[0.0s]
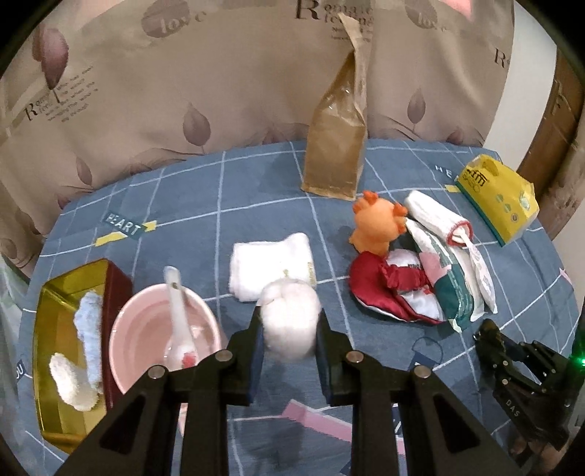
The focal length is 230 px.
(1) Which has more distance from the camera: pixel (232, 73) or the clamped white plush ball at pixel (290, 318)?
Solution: Pixel (232, 73).
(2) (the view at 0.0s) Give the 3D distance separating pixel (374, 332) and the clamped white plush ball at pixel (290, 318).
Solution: 0.136 m.
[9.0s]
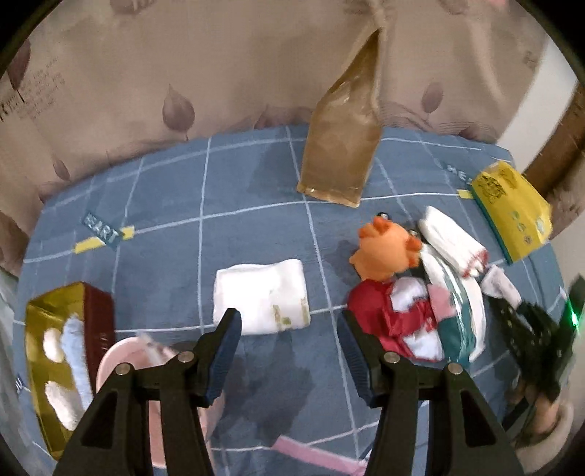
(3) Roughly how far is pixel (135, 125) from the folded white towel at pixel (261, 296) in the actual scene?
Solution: 0.339 m.
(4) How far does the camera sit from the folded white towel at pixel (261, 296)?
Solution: 0.183 m.
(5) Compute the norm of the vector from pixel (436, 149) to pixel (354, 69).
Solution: 0.316 m.
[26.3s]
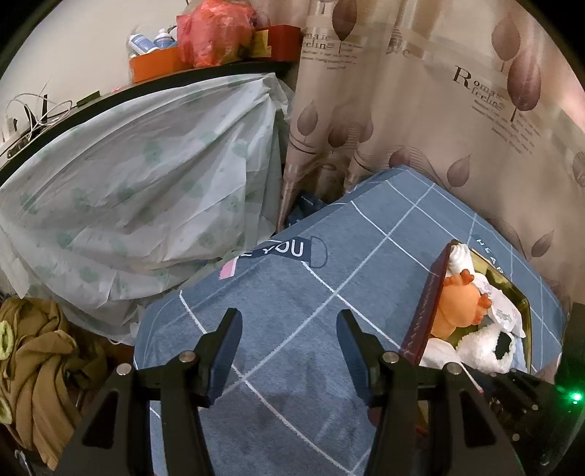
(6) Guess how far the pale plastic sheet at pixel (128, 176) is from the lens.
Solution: 0.398 m.
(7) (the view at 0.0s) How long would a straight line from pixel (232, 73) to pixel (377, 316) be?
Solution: 0.400 m.
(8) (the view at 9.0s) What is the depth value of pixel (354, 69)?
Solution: 0.116 m.
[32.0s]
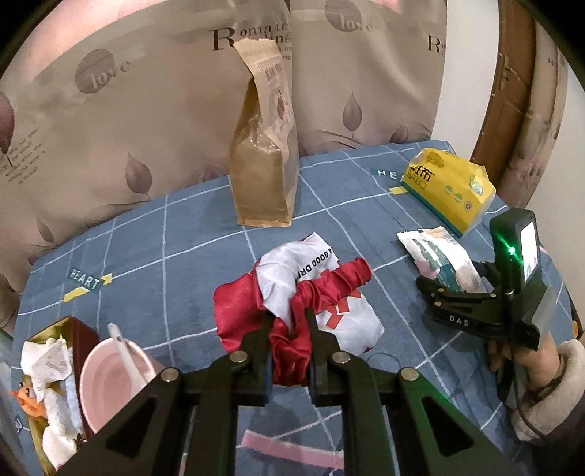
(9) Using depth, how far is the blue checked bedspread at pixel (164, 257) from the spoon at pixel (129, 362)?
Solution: 0.179 m.
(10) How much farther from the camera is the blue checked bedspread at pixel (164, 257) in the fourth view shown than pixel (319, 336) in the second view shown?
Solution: 0.091 m.
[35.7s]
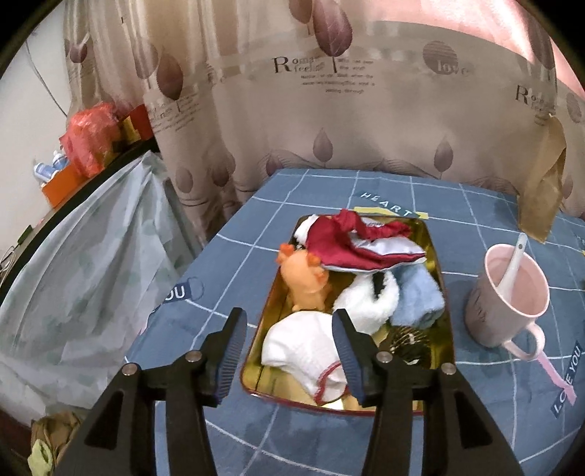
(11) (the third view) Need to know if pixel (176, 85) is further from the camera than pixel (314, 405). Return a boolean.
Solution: True
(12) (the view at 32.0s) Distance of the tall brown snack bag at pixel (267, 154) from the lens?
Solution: 0.229 m.
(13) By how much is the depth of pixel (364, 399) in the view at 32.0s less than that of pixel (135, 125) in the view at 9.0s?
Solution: 0.204 m.
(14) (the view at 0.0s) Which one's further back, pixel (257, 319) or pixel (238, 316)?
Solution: Pixel (238, 316).
